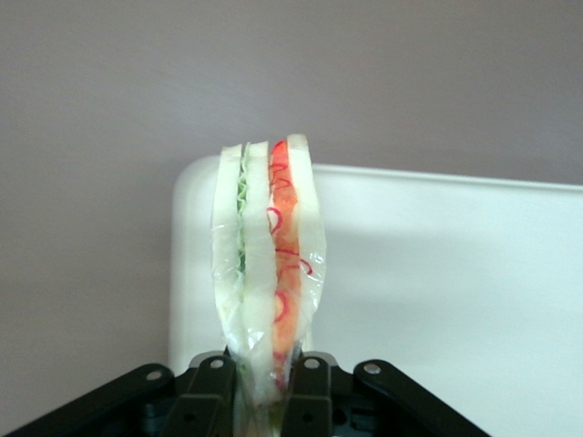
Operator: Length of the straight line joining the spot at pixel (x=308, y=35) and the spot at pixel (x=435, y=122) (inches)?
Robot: About 4.7 inches.
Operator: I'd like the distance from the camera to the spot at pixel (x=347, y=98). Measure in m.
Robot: The camera is 0.270 meters from the spot at pixel (x=347, y=98).
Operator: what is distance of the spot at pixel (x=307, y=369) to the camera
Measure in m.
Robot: Its depth is about 0.115 meters.
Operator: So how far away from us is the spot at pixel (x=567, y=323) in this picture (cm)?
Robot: The depth is 30.4 centimeters.
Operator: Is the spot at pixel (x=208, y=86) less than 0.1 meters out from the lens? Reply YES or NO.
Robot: NO
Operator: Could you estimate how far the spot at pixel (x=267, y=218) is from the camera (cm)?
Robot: It's 13.8 centimeters away.
